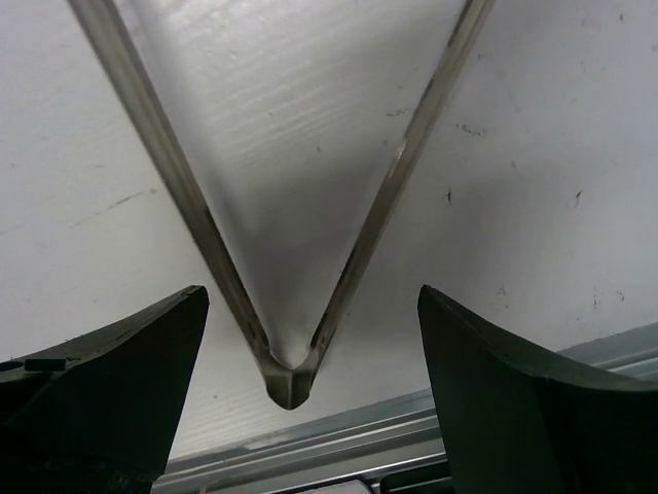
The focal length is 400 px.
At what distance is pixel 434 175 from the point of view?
154 mm

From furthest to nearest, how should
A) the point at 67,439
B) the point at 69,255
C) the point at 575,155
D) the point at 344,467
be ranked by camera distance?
the point at 344,467 > the point at 69,255 > the point at 575,155 > the point at 67,439

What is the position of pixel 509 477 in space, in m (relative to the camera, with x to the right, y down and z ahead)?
(0.036, 0.045, 0.079)

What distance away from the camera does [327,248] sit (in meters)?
0.171

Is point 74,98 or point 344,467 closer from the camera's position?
point 74,98

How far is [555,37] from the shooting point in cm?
12.9

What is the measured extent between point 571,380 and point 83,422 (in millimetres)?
90

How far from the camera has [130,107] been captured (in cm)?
14.0

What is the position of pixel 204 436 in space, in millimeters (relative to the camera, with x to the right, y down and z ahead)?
(-75, 110, 241)

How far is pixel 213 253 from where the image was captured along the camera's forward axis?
17.2 cm

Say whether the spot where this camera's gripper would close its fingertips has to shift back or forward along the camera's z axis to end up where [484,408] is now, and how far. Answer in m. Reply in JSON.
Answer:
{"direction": "back", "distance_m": 0.059}

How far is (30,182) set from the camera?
0.155 m

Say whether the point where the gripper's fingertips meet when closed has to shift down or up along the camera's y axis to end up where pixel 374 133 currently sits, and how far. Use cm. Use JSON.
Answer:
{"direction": "up", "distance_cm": 6.0}

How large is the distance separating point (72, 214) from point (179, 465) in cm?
17.9

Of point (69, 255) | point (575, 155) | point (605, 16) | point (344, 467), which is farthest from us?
point (344, 467)

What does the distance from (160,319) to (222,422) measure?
147mm

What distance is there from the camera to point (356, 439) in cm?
23.8

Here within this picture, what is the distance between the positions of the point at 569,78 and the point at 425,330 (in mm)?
99

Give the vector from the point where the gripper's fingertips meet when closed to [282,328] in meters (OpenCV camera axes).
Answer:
(-0.016, 0.020, 0.045)

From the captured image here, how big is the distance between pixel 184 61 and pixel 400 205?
0.304 feet

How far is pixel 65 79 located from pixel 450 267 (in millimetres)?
162

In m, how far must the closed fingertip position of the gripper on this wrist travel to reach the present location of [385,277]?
0.043

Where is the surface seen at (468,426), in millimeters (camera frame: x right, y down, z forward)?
(35, 44, 101)

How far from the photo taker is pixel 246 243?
0.169m

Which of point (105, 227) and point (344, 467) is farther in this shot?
point (344, 467)

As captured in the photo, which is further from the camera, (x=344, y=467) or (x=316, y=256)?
(x=344, y=467)

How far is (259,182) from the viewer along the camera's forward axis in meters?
0.155
